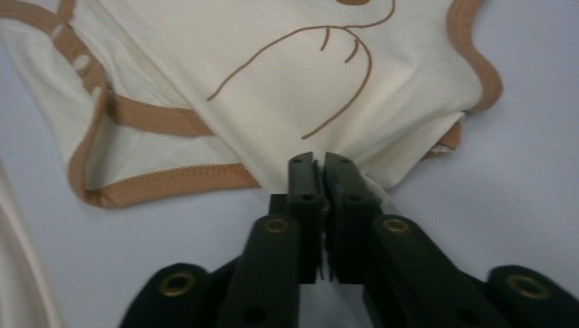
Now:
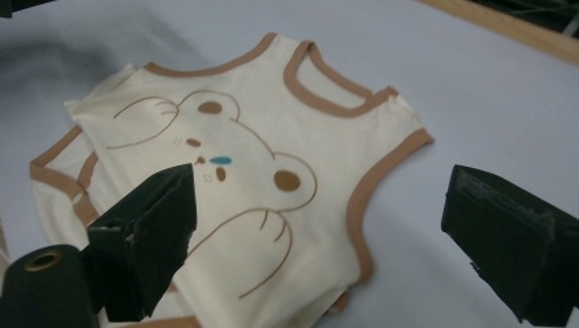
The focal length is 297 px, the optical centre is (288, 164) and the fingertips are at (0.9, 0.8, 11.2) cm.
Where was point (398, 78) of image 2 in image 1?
out of view
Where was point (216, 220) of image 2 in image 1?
[256, 44]
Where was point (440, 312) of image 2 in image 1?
out of view
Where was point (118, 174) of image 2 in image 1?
[115, 2]
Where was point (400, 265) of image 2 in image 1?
[539, 86]
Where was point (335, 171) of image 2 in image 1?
out of view
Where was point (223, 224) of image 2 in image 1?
[266, 48]
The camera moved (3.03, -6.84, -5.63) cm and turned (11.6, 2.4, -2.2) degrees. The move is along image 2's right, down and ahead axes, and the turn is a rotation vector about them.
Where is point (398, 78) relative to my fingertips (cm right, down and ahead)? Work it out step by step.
In image 1: out of view, so can't triangulate
Depth: about 29.8 cm
Right of the camera = (x - centre x) * depth / focal length = (398 - 288) * 29.8 / 297 = 11.0 cm
Down from the camera = (y - centre y) * depth / focal length = (78 - 164) * 29.8 / 297 = -8.6 cm
From the fingertips = (right, down, depth) - fingertips = (11.0, -8.6, 29.8) - (0.9, 0.8, 11.2) = (10.1, -9.4, 18.6) cm
Between the fingers? no
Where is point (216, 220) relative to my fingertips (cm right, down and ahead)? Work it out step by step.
In image 1: (256, 44)
Lens distortion: small
With the camera's turn undone = (256, 44) rotated by (-11.6, -2.4, 2.2) degrees = (249, 108)
Disparity in y = 108 - 220 = -112 px
Pixels from centre = 108 - 164 = -56 px
Depth = (focal length * move down - pixels from centre * move ahead) / disparity = (297 * (-6.84) - (-56) * (-5.63)) / (-112) = (-2031.48 - 315.28) / (-112) = -2346.76 / (-112) = 21.0 cm
Right of the camera = (x - centre x) * depth / focal length = (216 - 288) * 21.0 / 297 = -5.1 cm
Down from the camera = (y - centre y) * depth / focal length = (220 - 164) * 21.0 / 297 = 4.0 cm
From the fingertips = (right, down, depth) - fingertips = (-5.1, 4.0, 21.0) - (0.9, 0.8, 11.2) = (-6.0, 3.2, 9.8) cm
Between the fingers? no
